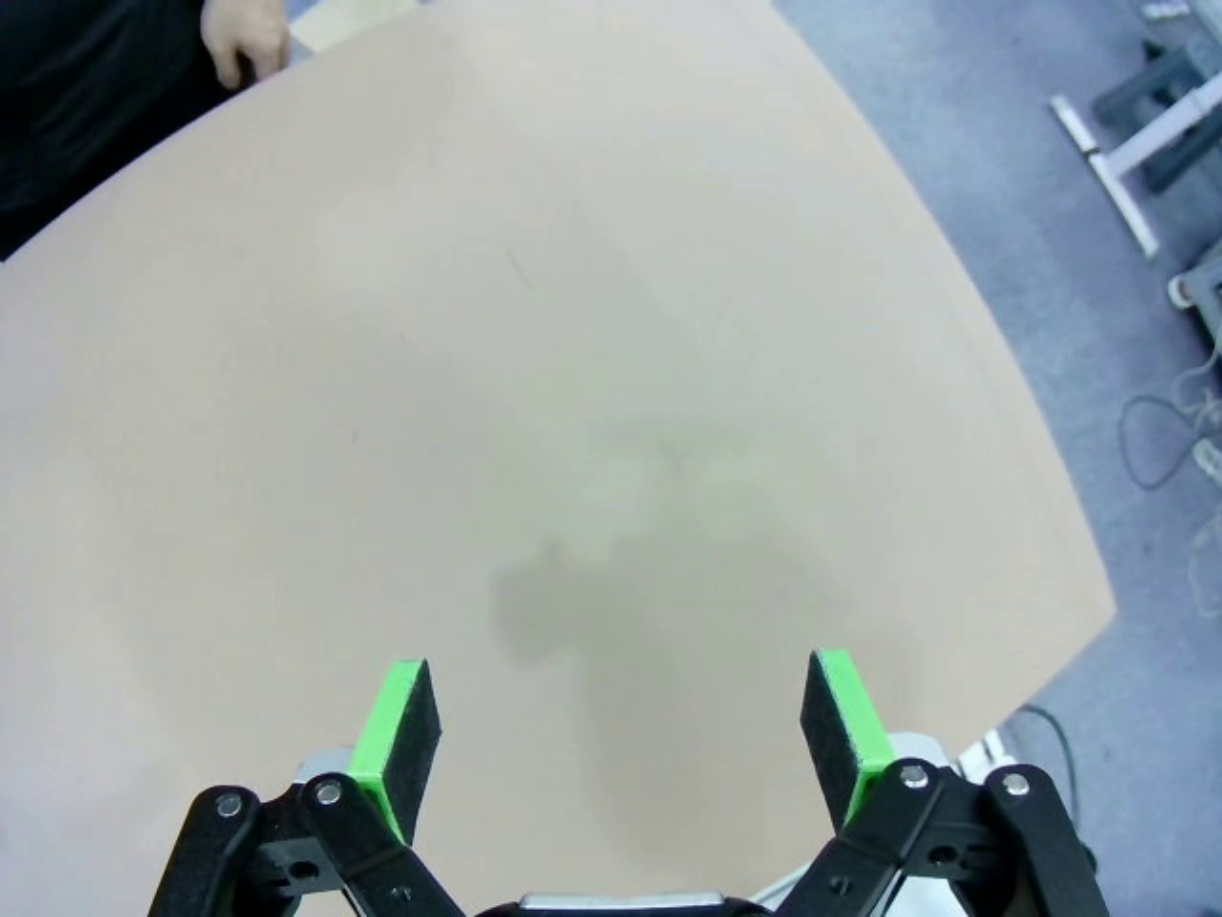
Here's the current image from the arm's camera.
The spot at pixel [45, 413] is 0 cm above the table.
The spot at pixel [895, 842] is 29 cm above the table.
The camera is 36 cm above the table.
